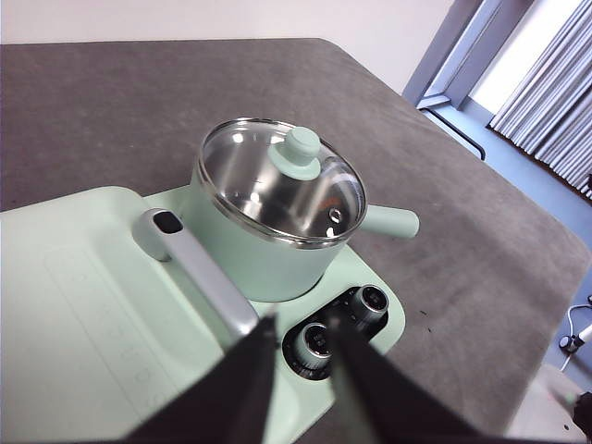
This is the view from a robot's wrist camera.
Input: Compute the norm of the vector from the lid seen at (278, 180) to the surface at (311, 171). Give it in centimeters. Return JSON.
Output: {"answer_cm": 3}
Input: Q: distance between the surface at (515, 220) and the surface at (323, 350)? Give it in centimeters. Return JSON.
Output: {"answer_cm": 59}
Input: Depth-wise, how much farther is the lid seen at (278, 180) than the surface at (141, 293)? Give it in centimeters. Return JSON.
Output: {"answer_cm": 5}
Input: Does the surface at (315, 111) or the surface at (311, 171) sit farther from the camera? Return JSON.
Output: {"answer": "surface at (315, 111)"}
Input: For this image, determine the depth of the surface at (515, 220). Give it in centimeters. Return JSON.
Output: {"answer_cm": 79}
Input: Check if the surface at (366, 374) is closer to camera than the surface at (520, 302). Return JSON.
Output: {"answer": true}
